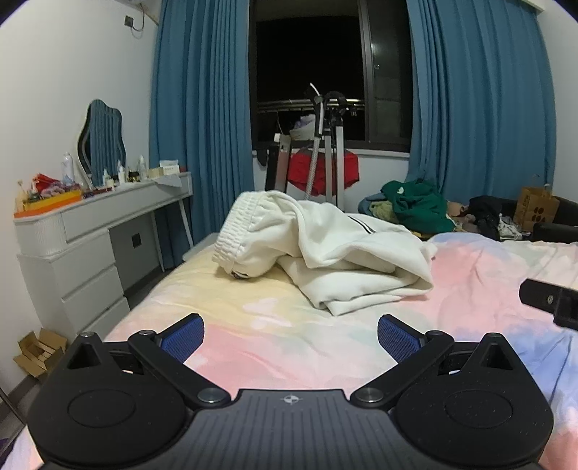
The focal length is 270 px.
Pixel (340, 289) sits 1.4 ft from the camera.
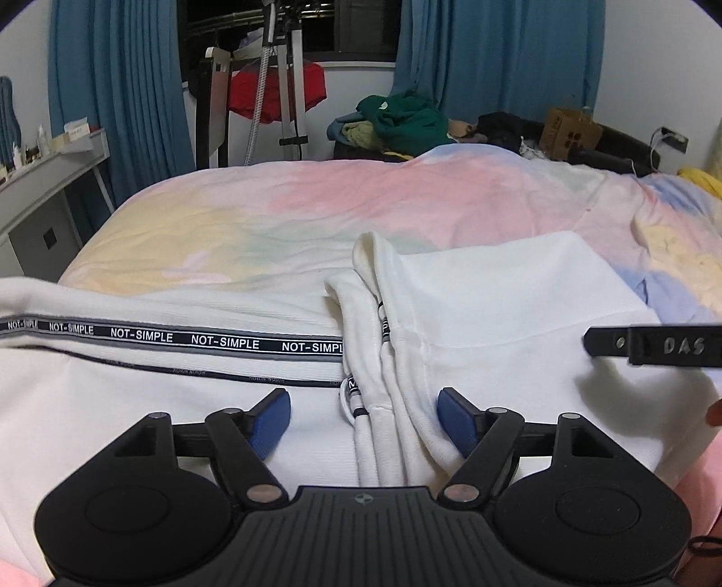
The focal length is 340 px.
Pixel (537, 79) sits 4.7 ft from the camera.
